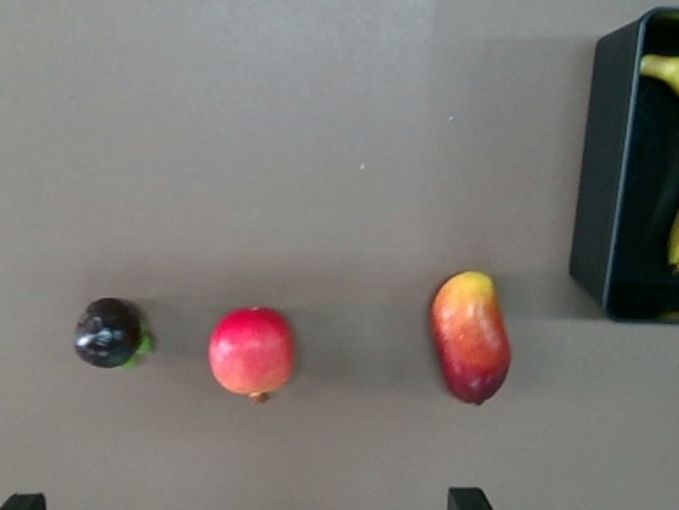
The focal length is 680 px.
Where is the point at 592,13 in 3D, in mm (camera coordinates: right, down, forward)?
(218, -210, 600)

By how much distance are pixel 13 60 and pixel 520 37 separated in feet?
1.465

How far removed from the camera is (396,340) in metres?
0.653

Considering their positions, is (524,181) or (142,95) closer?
(142,95)

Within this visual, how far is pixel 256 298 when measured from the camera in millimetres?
637

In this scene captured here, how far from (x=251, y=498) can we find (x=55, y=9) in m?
0.498

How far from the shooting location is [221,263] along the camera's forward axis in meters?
0.628

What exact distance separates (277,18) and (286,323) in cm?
26.8

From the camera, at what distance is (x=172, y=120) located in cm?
59.6

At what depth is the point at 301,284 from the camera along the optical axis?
636mm

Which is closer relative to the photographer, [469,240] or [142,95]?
[142,95]

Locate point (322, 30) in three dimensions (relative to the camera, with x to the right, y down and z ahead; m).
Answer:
(-0.015, -0.194, 0.587)

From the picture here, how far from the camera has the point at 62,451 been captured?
2.171 ft

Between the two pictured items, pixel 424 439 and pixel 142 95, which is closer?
pixel 142 95

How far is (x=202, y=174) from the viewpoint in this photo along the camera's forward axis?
60.8 centimetres

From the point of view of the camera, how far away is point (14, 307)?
62.7 cm

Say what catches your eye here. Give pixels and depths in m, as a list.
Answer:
- box (595, 172): 0.590 m

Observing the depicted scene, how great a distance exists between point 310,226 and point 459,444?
10.36 inches
